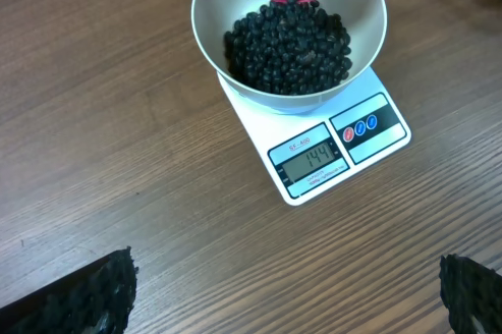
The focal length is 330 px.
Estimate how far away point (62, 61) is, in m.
0.368
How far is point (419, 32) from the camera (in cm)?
40.3
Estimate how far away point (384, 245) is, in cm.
33.1
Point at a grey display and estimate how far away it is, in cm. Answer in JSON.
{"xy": [317, 157], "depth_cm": 33.3}
